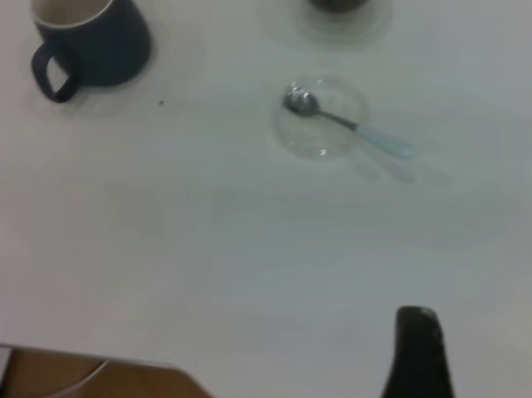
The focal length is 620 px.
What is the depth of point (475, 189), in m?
0.53
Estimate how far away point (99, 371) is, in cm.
126.7
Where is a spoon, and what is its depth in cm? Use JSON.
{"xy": [299, 101], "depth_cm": 57.4}
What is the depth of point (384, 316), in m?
0.48
